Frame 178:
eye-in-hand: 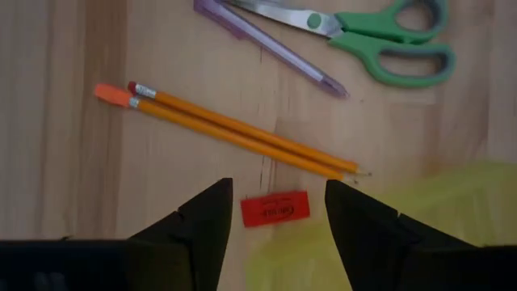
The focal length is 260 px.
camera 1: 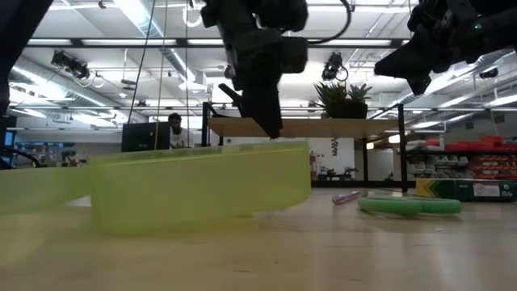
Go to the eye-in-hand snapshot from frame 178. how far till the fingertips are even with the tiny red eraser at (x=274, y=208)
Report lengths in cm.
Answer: 7.9
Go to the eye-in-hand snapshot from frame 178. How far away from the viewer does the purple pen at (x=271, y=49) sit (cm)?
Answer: 20.4
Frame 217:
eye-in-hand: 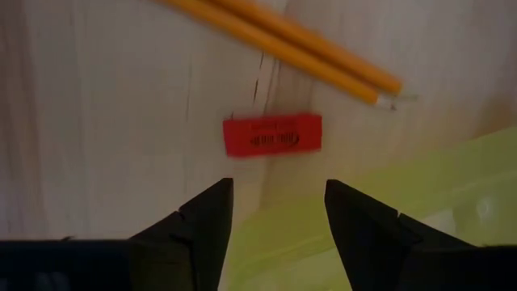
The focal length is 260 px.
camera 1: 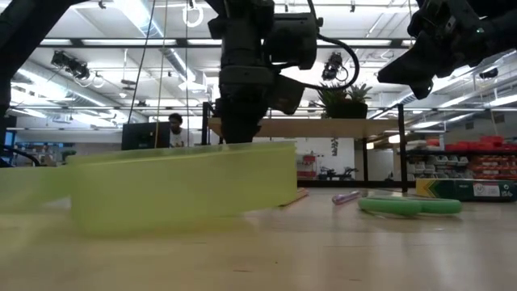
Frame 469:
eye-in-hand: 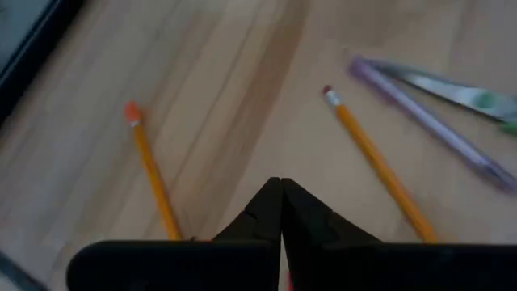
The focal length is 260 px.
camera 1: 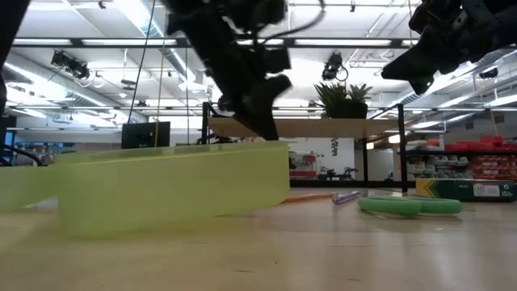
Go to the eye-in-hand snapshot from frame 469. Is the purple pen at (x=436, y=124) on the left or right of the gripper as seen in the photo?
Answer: right
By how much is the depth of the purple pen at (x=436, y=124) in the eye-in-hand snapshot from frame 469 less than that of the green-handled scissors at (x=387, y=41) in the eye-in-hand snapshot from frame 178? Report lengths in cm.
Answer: 3.0
